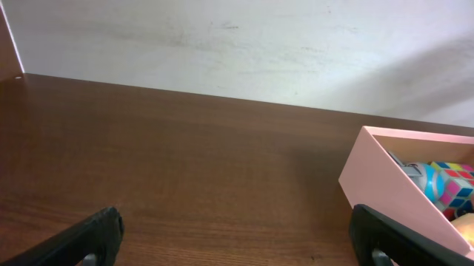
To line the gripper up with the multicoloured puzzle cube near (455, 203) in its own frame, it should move 29 cm right and 15 cm down.
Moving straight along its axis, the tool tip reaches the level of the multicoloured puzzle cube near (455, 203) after 17 cm.
